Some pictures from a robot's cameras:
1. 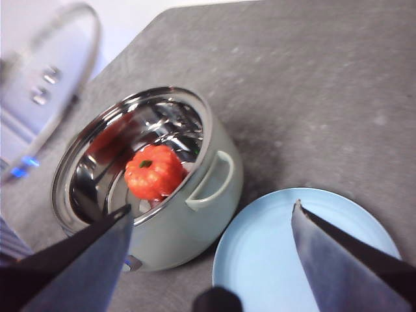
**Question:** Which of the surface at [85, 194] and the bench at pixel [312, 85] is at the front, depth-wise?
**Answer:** Going with the surface at [85, 194].

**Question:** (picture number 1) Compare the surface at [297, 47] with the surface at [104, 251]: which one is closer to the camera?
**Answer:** The surface at [104, 251] is closer to the camera.

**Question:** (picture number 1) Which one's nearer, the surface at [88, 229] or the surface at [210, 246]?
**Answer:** the surface at [88, 229]

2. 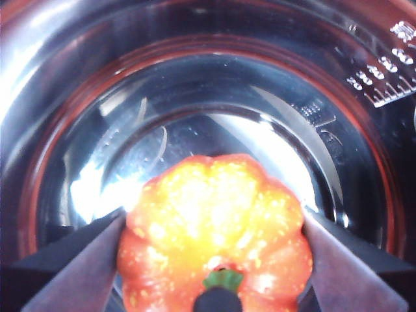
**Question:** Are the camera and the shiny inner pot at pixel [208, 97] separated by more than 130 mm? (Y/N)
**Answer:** Y.

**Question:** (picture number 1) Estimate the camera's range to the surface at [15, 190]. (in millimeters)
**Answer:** Estimated at 686 mm.

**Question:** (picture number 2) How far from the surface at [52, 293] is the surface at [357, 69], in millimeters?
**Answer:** The distance is about 140 mm.

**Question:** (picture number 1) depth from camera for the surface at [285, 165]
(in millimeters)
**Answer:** It's about 432 mm away.

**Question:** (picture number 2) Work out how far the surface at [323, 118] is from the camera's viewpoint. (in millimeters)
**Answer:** Roughly 165 mm from the viewpoint.

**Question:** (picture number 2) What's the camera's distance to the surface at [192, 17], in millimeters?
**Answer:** Roughly 125 mm from the viewpoint.

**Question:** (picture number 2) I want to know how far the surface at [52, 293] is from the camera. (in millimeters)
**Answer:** Around 75 mm.

